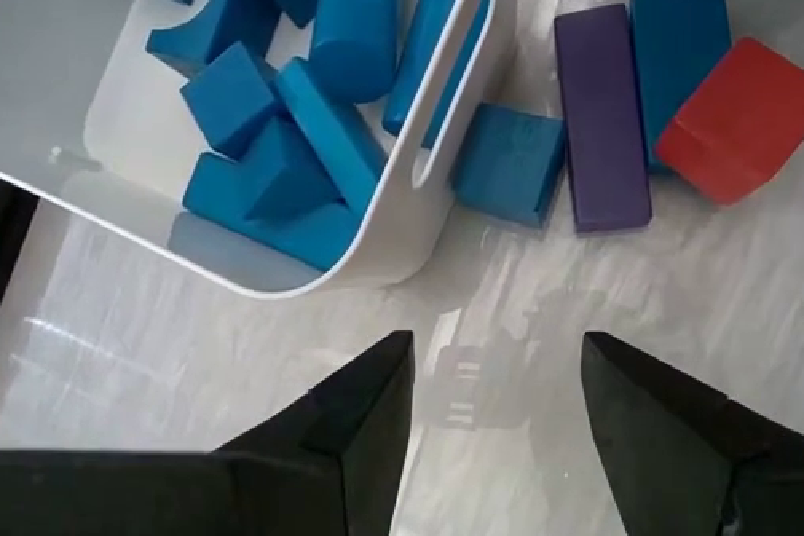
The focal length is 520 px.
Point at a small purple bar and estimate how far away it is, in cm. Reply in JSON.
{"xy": [611, 193], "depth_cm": 17.0}
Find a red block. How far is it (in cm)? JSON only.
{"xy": [760, 104], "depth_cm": 13.6}
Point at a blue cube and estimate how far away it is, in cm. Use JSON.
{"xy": [232, 98], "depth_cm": 18.5}
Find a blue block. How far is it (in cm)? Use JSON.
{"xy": [678, 15], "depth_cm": 17.1}
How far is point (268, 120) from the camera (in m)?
0.185
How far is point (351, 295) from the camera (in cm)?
20.5
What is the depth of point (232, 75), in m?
0.186
